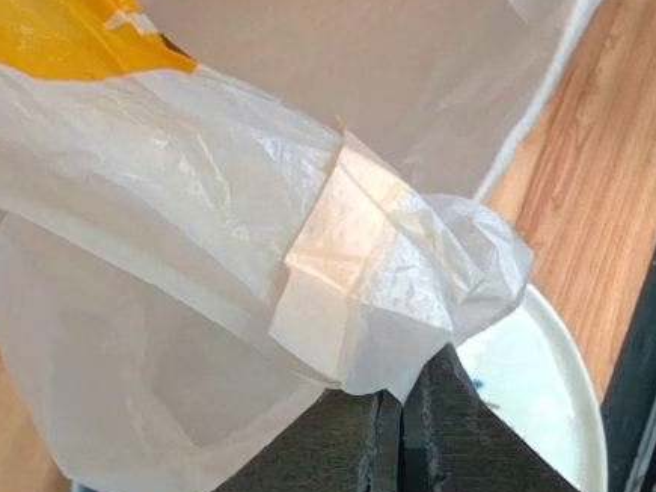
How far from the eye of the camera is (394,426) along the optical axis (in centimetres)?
10.1

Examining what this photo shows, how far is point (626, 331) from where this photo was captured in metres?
0.419

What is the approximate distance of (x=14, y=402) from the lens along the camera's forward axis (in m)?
0.343

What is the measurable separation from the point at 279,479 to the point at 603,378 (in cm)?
35.1

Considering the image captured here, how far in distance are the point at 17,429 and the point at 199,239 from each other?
0.243m

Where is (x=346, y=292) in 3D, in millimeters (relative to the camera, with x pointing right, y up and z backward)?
(3, -6, -125)

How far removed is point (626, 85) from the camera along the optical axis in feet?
1.396

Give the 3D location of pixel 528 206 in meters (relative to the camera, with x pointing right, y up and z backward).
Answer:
(0.085, 0.017, -0.406)

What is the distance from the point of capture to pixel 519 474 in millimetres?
87

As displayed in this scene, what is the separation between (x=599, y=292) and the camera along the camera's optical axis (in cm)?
41.6

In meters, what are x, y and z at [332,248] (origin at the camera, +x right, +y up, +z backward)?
(0.001, 0.000, -0.126)

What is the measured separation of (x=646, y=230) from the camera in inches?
16.75

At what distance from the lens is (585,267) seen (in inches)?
16.34

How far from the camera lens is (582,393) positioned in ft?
1.296
